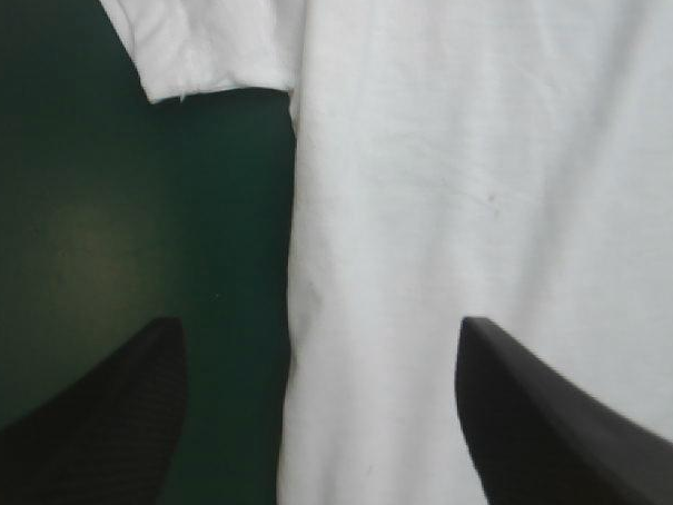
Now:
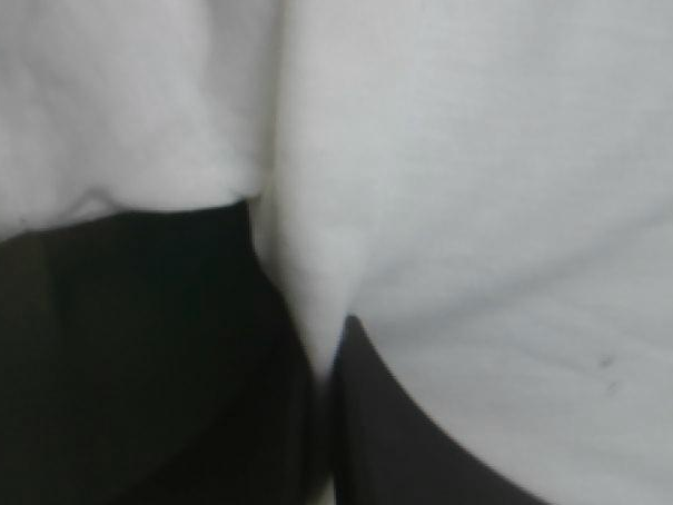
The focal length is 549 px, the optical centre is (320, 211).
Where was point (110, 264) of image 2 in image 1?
[229, 125]
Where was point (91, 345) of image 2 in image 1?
[216, 167]
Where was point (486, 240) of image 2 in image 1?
[413, 124]
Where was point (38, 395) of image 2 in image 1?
[187, 193]
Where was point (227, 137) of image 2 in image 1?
[287, 65]
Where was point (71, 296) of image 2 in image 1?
[209, 140]
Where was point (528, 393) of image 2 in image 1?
[440, 214]
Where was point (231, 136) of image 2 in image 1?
[289, 65]
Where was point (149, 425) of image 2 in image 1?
[239, 215]
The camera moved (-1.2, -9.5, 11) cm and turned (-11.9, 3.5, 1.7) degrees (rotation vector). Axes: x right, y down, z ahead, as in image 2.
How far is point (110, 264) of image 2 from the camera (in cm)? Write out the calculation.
Same point in image 1: (229, 125)
Lens distortion: small
With the camera's turn undone = (229, 125) rotated by (11.9, -3.5, -1.7) degrees = (183, 4)
Disparity in y = 4 - 264 = -260 px
Pixels from centre = 4 - 211 = -207 px
Depth = (focal length * move down - pixels from centre * move ahead) / disparity = (549 * (-9.5) - (-207) * 11) / (-260) = (-5215.5 - (-2277)) / (-260) = -2938.5 / (-260) = 11.3 cm
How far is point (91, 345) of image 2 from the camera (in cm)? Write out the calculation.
Same point in image 1: (216, 167)
Lens distortion: small
With the camera's turn undone = (216, 167) rotated by (11.9, -3.5, -1.7) degrees = (173, 51)
Disparity in y = 51 - 345 = -294 px
Pixels from centre = 51 - 211 = -160 px
Depth = (focal length * move down - pixels from centre * move ahead) / disparity = (549 * (-9.5) - (-160) * 11) / (-294) = (-5215.5 - (-1760)) / (-294) = -3455.5 / (-294) = 11.8 cm
